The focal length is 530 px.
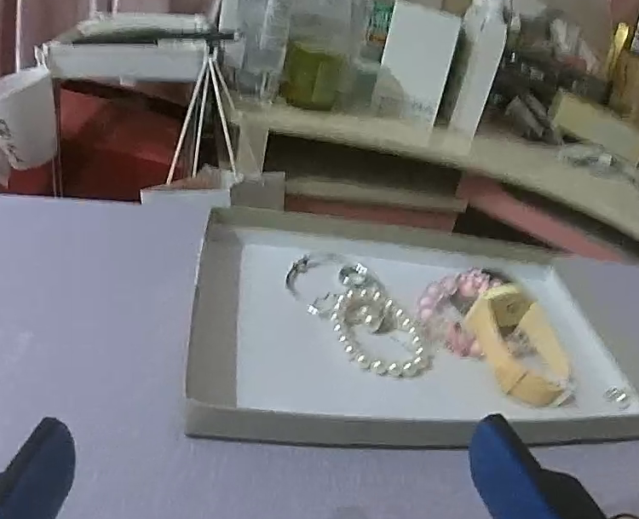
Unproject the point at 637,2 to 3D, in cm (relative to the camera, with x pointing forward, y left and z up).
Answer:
(106.1, -84.0, 67.1)

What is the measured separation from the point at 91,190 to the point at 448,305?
0.516 meters

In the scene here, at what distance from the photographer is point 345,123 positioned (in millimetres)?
734

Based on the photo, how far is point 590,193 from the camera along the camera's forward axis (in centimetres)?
75.5

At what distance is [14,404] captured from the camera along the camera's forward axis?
0.730ft

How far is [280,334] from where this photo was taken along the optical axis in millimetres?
312

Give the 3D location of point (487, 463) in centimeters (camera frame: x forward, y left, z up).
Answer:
(10.0, -3.6, -4.2)

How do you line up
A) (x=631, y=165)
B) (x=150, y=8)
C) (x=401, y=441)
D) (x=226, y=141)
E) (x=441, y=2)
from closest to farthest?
1. (x=401, y=441)
2. (x=226, y=141)
3. (x=150, y=8)
4. (x=631, y=165)
5. (x=441, y=2)

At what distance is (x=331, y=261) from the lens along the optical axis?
0.385 meters

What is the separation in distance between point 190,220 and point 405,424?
24.2 centimetres

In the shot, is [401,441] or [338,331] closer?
[401,441]

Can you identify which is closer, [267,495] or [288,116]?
[267,495]

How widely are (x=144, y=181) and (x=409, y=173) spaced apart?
0.426m

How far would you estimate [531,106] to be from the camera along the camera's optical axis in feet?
3.117

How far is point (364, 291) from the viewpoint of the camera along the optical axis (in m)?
0.364

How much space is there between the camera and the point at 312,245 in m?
0.393

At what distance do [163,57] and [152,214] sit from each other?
11.08 inches

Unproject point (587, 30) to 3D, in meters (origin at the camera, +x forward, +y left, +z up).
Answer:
(1.063, -0.656, 0.555)

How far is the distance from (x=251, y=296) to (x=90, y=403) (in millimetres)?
130

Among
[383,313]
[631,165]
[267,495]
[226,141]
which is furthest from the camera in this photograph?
[631,165]

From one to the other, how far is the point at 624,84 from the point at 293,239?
3.418 ft

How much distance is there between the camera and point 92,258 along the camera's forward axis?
13.26 inches

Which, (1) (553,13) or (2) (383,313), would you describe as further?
(1) (553,13)
